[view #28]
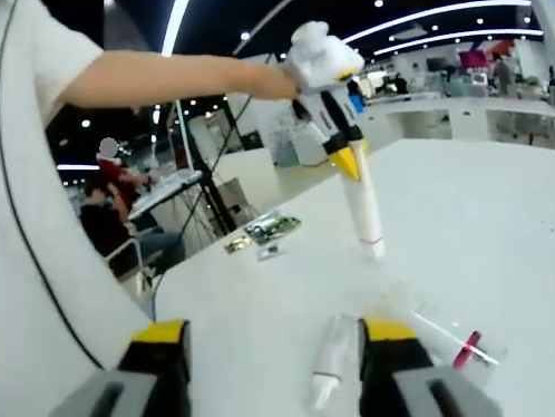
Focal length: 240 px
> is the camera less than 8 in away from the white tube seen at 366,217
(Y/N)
N
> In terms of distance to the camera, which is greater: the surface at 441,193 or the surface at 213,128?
The farther one is the surface at 213,128.
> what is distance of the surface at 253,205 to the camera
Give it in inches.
Roughly 86 in.
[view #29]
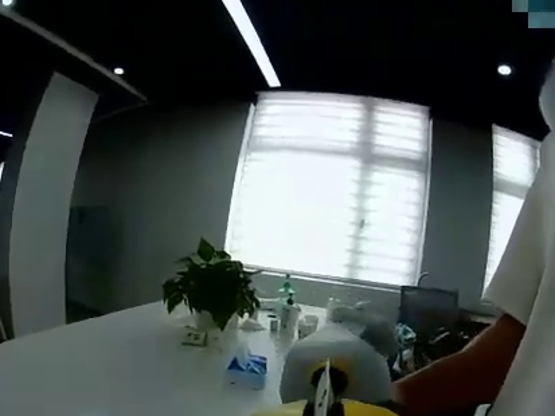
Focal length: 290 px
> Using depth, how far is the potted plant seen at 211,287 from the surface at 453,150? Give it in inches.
92 in or so.
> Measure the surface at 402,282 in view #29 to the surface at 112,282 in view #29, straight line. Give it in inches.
About 116 in.
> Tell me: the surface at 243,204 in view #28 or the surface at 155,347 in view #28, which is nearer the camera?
The surface at 155,347 in view #28 is closest.
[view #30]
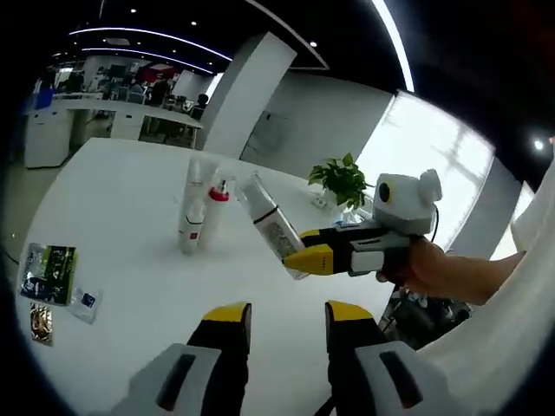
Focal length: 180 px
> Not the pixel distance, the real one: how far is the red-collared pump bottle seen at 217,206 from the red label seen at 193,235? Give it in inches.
Best guess: 3 in.
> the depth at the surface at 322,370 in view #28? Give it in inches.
7 in.
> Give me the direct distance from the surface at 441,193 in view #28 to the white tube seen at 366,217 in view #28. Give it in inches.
Best guess: 11 in.
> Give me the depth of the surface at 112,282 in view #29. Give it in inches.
The depth is 105 in.
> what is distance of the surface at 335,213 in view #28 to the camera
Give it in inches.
Estimated at 21 in.
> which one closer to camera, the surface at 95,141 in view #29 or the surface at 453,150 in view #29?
Closer: the surface at 453,150 in view #29
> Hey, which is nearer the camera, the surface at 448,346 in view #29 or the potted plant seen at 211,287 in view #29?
The potted plant seen at 211,287 in view #29.
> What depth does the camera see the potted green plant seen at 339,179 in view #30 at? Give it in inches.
The depth is 40 in.
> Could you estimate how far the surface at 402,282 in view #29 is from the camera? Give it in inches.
It's 85 in away.
